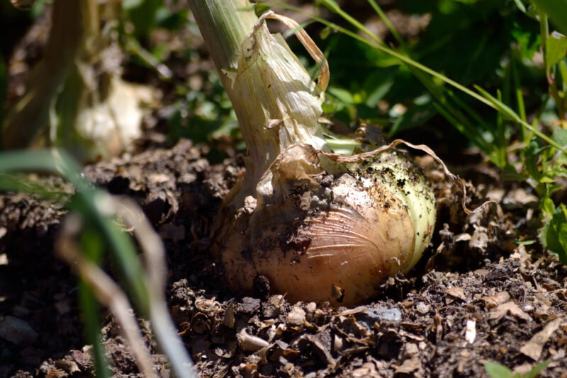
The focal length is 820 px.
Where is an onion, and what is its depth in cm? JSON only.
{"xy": [329, 227], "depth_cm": 30.7}
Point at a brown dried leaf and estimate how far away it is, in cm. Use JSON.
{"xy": [509, 310], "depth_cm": 29.6}
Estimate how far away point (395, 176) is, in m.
0.32
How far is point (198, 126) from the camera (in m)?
0.44
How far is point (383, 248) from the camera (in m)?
0.31
